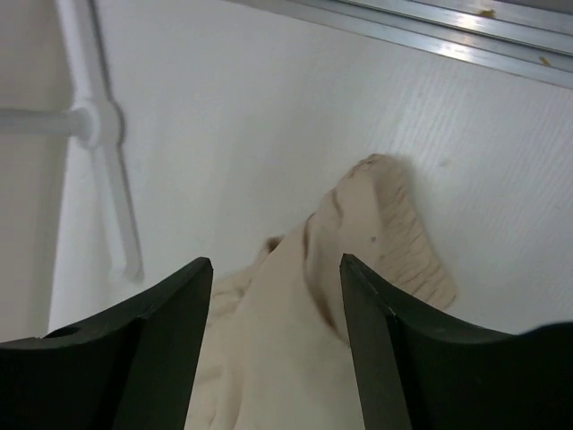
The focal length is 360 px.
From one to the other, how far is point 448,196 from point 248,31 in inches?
8.93

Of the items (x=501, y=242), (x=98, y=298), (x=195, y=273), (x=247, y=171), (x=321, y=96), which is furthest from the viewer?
(x=98, y=298)

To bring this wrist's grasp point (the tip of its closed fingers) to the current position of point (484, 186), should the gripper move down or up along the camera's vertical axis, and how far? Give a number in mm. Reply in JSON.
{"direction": "up", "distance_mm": 40}

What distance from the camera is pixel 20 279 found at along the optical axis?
1.694 ft

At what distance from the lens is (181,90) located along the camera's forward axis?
1.220 feet

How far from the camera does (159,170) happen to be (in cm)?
40.1

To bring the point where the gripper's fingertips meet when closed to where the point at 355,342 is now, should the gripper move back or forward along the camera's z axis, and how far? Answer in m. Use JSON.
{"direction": "back", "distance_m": 0.031}

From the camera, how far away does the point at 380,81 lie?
0.875ft

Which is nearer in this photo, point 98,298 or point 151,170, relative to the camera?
point 151,170

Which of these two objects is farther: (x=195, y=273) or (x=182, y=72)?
(x=182, y=72)

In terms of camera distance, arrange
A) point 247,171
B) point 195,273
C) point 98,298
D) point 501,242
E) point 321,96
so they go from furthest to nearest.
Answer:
point 98,298, point 247,171, point 321,96, point 501,242, point 195,273

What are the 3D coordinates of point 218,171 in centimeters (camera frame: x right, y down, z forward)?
(-7.1, -4.6, 35.7)

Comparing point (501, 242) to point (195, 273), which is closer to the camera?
point (195, 273)

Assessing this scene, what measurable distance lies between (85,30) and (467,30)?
371 mm

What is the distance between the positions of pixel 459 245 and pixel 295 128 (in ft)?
0.530

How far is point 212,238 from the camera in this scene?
14.61 inches

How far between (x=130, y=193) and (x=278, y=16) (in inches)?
10.03

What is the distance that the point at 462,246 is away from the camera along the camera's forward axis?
25.0cm

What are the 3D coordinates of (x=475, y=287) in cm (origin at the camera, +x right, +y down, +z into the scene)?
(13.3, 4.9, 24.9)

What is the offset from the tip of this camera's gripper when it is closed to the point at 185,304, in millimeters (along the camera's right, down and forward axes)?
(-27, 8, -38)

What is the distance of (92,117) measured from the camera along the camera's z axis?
15.05 inches

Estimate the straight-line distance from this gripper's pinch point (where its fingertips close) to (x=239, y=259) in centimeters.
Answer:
21.2

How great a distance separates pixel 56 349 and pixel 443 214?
9.87 inches

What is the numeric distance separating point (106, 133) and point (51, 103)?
4.48 inches

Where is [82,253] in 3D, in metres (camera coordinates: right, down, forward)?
(-0.296, 0.052, 0.506)

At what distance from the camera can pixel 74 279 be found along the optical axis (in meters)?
0.525

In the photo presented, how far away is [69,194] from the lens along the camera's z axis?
50.5cm
